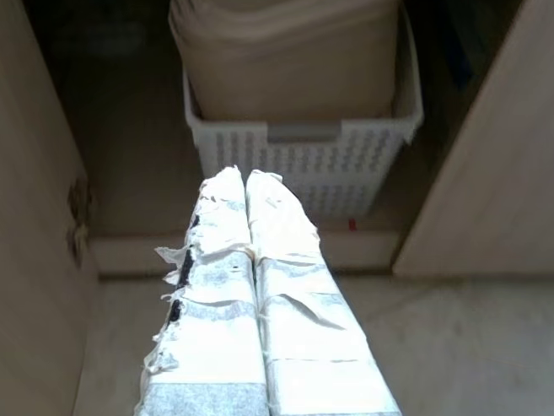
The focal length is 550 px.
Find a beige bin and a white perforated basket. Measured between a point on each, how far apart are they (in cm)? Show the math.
Beige bin: pixel (285, 0), depth ≈ 50.0 cm
White perforated basket: pixel (330, 156), depth ≈ 62.2 cm
Offset in the image plane ≈ 14.6 cm
Depth offset = 62.2 - 50.0 = 12.2 cm
Total distance = √(offset in the image plane² + depth offset²) = √(14.6² + 12.2²) = 19.0 cm
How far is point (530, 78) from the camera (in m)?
0.428
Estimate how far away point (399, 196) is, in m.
0.747
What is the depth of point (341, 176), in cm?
65.7
